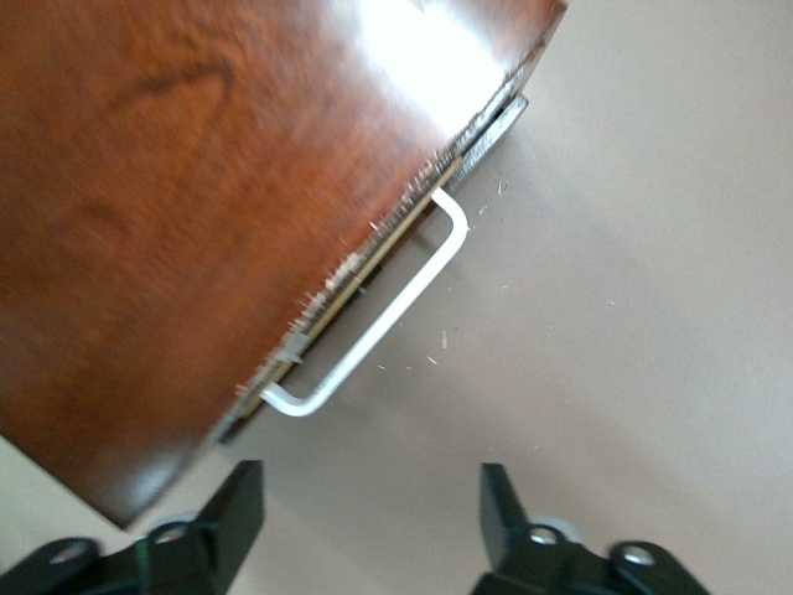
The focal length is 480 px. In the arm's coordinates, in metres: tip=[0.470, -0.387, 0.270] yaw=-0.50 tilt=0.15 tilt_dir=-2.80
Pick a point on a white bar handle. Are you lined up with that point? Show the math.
White bar handle: pixel (384, 324)
Spot straight below the gripper: (420, 309)
Offset right in the picture ≈ -0.015 m
Offset up in the picture ≈ 0.018 m (measured in the arm's xy plane; from this camera angle, the point appears below the landing spot)
Picture right, in the arm's axes = (cos(yaw), sin(yaw)) = (cos(-0.50), sin(-0.50)) = (0.878, -0.479)
Picture up, in the arm's axes = (-sin(yaw), cos(yaw)) = (0.479, 0.878)
Move = offset right × picture right + offset up × picture up = -0.015 × (0.878, -0.479) + 0.018 × (0.479, 0.878) = (-0.005, 0.023) m
Goal = tip + move = (0.470, -0.387) + (-0.005, 0.023) = (0.465, -0.364) m
Distance to move = √((-0.005)² + 0.023²) = 0.024 m
Lined up (within 0.02 m)? 0.024 ≥ 0.02, so no
